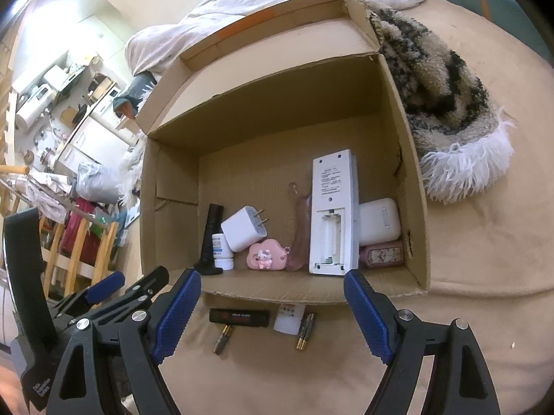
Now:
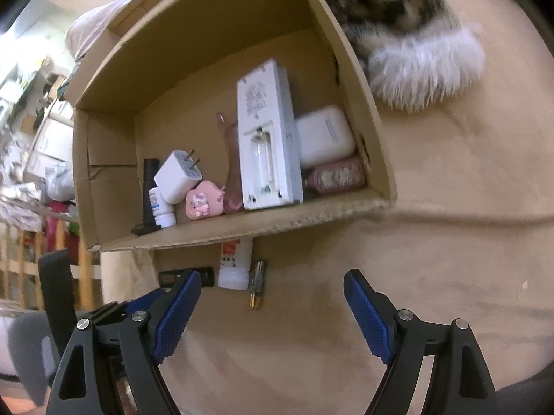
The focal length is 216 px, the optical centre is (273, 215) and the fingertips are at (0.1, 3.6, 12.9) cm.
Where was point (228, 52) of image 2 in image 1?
[304, 124]
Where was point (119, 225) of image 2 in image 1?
[176, 257]
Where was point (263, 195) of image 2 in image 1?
[326, 265]
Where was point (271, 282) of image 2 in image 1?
[317, 331]
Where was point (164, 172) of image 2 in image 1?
[232, 222]
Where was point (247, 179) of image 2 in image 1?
[315, 250]
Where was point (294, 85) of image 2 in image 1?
[360, 171]
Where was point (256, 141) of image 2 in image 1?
[326, 219]
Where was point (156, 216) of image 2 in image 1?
[216, 259]
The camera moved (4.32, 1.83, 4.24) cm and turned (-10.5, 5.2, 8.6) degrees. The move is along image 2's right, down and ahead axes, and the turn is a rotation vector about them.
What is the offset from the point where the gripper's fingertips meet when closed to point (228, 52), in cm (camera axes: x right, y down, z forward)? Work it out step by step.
In image 1: (304, 124)
Lens distortion: too large to triangulate
Estimated depth: about 17.8 cm
Right of the camera: about -4.8 cm
Down from the camera: about -17.5 cm
Offset = (right, down, depth) - fingertips = (-4.8, -17.5, 17.8) - (0.1, 3.6, 12.9) = (-4.9, -21.1, 4.9) cm
Is that point where the fingertips would close? no
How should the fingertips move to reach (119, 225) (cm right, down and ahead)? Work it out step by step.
In image 1: (176, 257)
Lens distortion: too large to triangulate
Estimated depth: about 21.8 cm
Right of the camera: about -19.2 cm
Down from the camera: about 1.2 cm
Offset = (right, down, depth) - fingertips = (-19.2, 1.2, 21.8) - (0.1, 3.6, 12.9) = (-19.3, -2.4, 8.9) cm
Is that point where the fingertips would close? no
